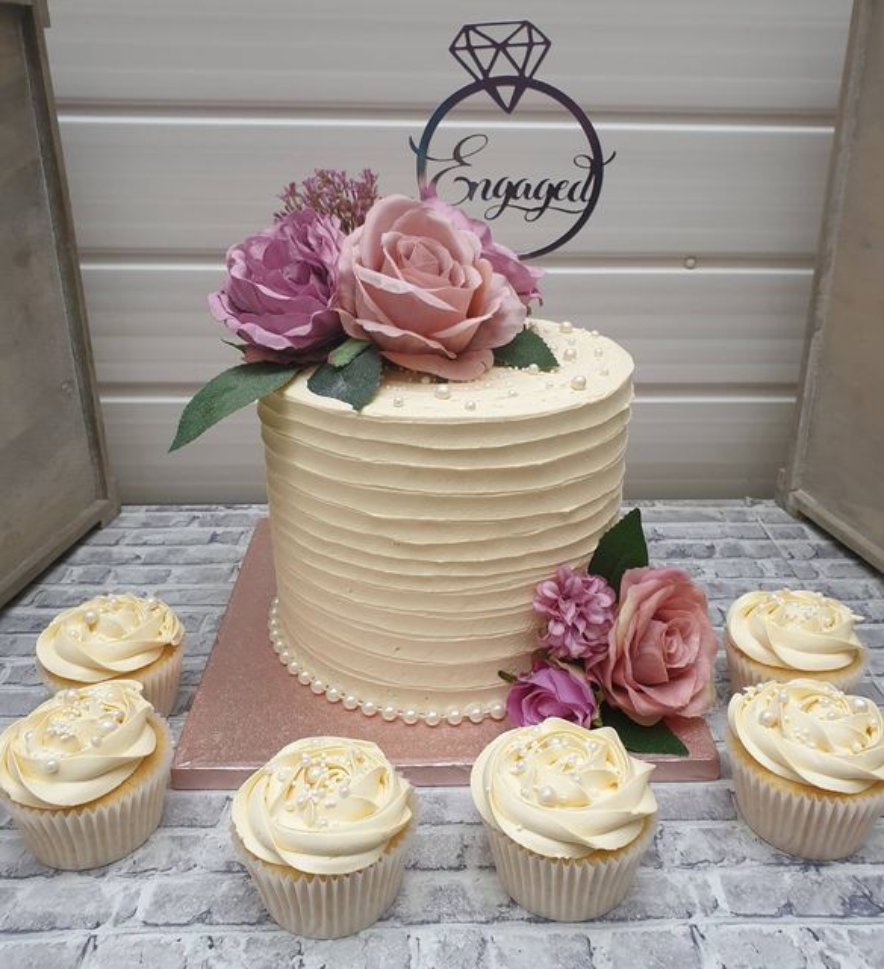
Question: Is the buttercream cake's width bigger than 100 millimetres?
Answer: yes

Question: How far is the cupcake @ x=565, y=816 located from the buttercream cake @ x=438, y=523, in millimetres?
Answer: 143

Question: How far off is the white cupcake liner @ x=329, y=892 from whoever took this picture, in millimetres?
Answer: 557

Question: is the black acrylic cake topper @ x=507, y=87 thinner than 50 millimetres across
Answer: no

